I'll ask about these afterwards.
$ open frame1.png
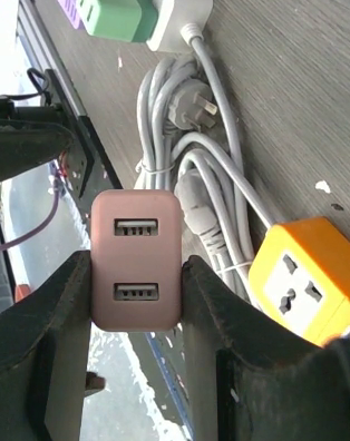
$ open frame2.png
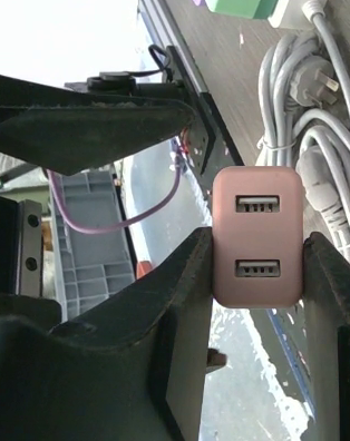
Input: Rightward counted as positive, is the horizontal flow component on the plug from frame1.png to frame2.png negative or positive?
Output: positive
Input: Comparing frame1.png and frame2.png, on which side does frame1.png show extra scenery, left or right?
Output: right
